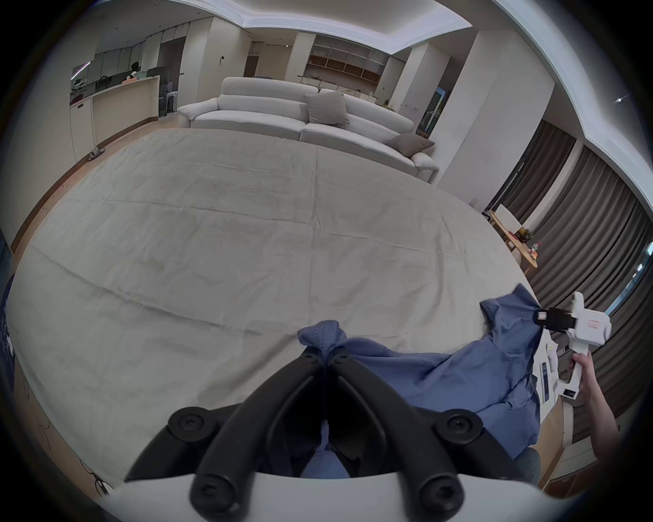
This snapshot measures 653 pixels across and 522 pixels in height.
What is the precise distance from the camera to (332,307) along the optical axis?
0.269 meters

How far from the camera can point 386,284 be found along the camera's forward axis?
1.066 ft

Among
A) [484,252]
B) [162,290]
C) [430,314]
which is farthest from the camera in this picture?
[484,252]

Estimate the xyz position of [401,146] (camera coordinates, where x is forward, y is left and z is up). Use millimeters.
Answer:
(1664, -764, 1183)

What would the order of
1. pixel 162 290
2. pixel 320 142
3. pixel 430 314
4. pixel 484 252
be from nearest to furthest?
pixel 162 290, pixel 430 314, pixel 484 252, pixel 320 142

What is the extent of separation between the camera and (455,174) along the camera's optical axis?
1.479 m

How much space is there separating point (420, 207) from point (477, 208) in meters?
1.866

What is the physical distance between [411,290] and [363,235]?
0.148 meters

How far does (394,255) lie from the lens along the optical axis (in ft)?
1.256

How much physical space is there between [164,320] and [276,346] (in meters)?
0.152

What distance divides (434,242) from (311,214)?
342 millimetres

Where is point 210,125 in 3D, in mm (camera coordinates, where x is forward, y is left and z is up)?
(1311, 1109, 1290)

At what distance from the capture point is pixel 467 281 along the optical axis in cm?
41.7

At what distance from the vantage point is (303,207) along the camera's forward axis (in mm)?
402

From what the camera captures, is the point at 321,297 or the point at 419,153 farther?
the point at 419,153

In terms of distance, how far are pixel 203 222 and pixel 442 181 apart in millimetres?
1976

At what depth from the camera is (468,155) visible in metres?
1.303

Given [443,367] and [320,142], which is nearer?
[443,367]

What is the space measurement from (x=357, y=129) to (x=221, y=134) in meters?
1.641

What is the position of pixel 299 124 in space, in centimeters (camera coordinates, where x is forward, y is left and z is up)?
(153.9, 26.7, 131.5)

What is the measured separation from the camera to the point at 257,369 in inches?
7.42

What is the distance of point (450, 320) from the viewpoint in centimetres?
31.5

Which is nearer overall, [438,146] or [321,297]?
[321,297]
